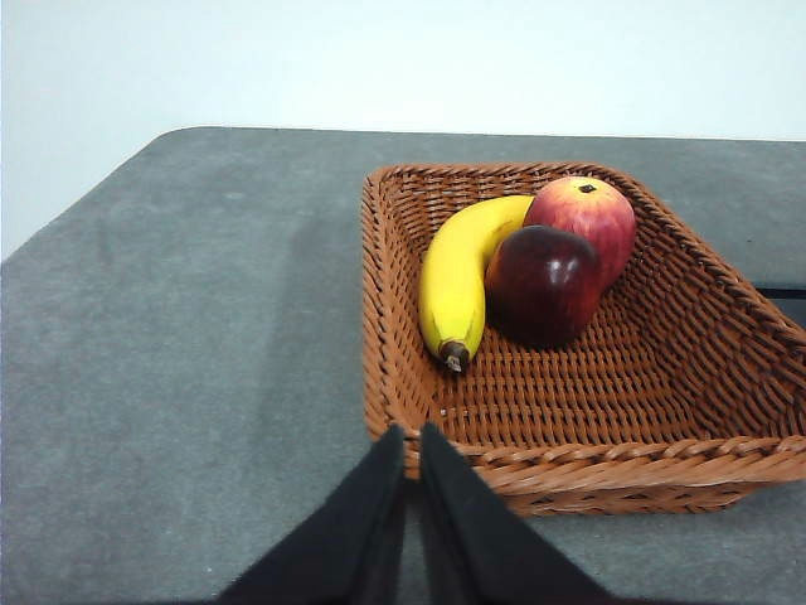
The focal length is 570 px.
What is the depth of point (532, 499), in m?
0.227
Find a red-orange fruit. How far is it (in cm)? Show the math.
Position in the image: (586, 214)
Edge pixels: (547, 185), (628, 259)
Size in pixels = √((628 − 547)² + (259 − 185)²) = 110 px
Actual size ≈ 6.7 cm
Distance from the camera = focal length × actual size / size in pixels = 570 × 6.7 / 110 = 34.7 cm
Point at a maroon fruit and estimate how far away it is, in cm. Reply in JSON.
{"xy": [544, 284], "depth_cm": 29.7}
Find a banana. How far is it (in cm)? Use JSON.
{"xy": [456, 270], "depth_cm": 32.0}
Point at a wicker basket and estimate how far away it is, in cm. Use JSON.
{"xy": [705, 380], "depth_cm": 28.5}
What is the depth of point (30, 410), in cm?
28.9
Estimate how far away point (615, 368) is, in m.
0.315
